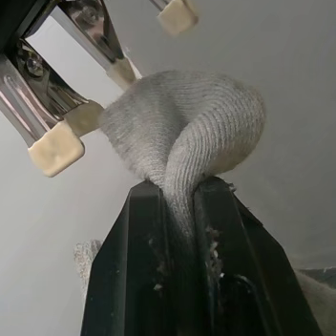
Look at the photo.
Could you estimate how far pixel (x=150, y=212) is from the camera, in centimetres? 7.8
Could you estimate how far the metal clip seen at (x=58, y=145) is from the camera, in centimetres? 10.2
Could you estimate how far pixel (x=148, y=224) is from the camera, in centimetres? 7.4
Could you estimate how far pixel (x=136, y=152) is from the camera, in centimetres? 10.1
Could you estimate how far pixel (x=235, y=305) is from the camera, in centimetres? 6.3
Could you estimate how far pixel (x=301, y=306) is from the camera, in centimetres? 6.3
